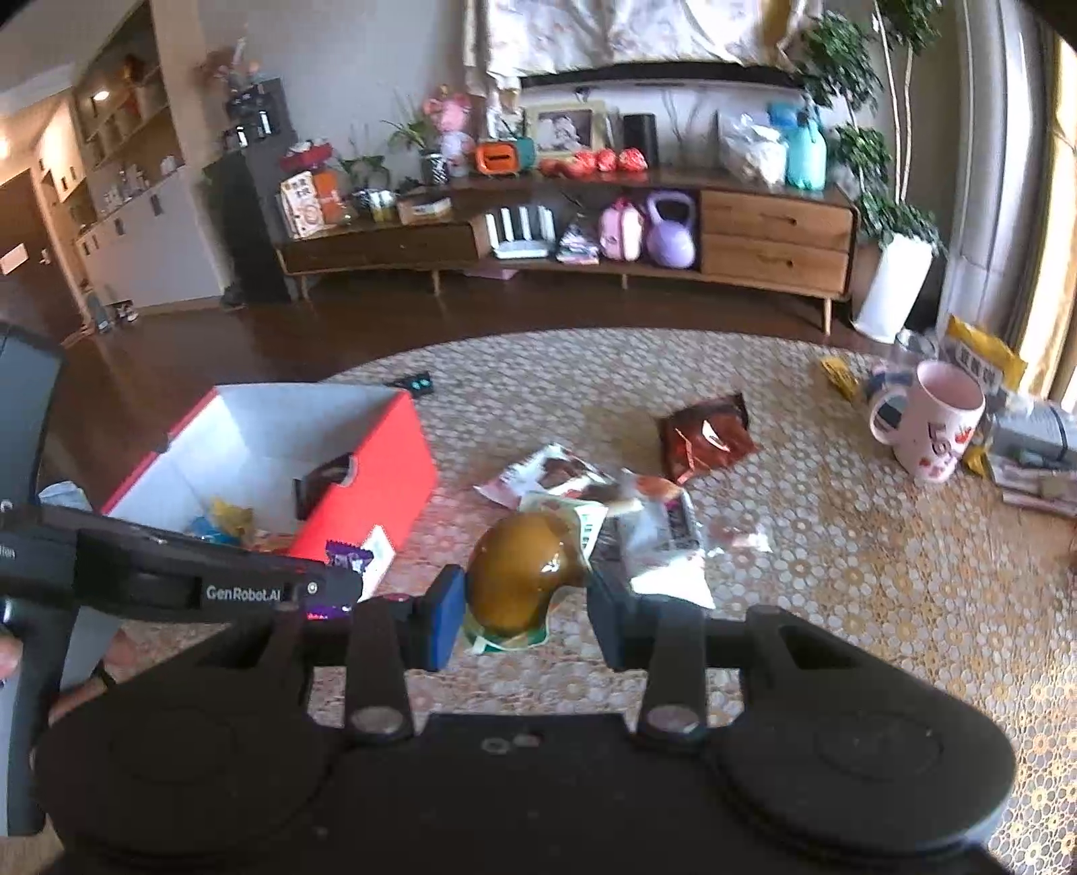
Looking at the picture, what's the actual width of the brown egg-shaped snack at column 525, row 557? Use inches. It measures about 1.4 inches.
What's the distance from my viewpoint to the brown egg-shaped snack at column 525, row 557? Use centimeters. The brown egg-shaped snack at column 525, row 557 sits about 13.5 centimeters away.
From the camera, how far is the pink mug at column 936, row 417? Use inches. The depth is 13.4 inches.
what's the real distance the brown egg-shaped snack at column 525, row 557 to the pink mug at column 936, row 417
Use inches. I'd say 16.9 inches.
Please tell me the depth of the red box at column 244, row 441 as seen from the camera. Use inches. The red box at column 244, row 441 sits about 21.7 inches away.
